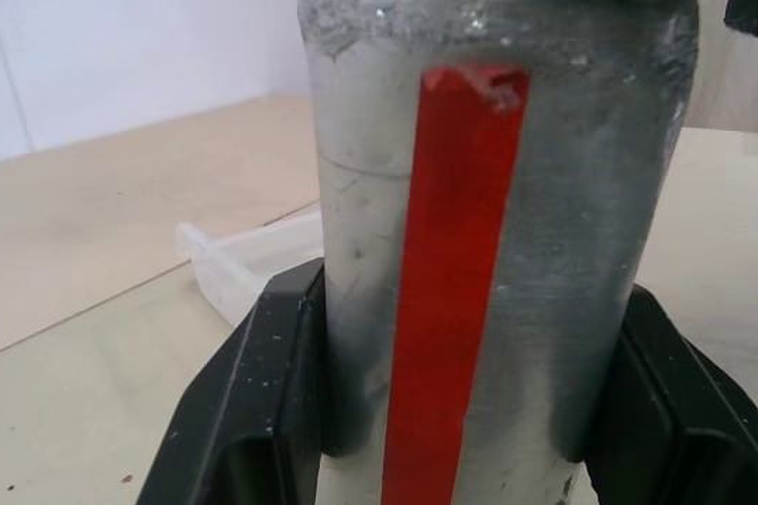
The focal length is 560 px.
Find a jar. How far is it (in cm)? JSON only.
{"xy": [493, 244], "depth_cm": 5.9}
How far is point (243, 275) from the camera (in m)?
0.221
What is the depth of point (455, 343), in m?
0.064
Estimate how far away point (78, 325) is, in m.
0.271
